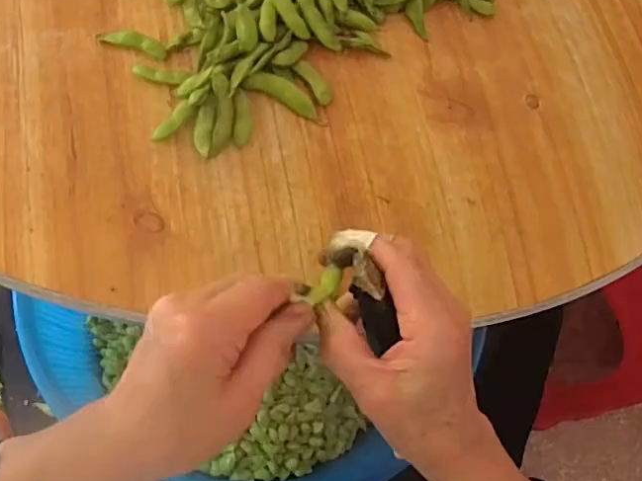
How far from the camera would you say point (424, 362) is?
0.287m

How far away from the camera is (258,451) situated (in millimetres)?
506

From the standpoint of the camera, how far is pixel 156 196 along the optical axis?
0.377m

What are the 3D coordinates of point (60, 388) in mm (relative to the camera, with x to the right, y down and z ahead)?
(-209, 117, 447)

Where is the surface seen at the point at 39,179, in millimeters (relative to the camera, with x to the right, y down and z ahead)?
(-180, -44, 366)

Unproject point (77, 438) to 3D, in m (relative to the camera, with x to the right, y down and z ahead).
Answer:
(-0.114, 0.093, 0.260)

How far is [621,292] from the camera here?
2.585ft

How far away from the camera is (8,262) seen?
34.8cm

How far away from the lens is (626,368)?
0.831 meters

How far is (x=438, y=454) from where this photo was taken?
29.6 centimetres

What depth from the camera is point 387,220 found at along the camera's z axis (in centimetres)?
39.8

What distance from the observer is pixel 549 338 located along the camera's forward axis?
57.3 cm
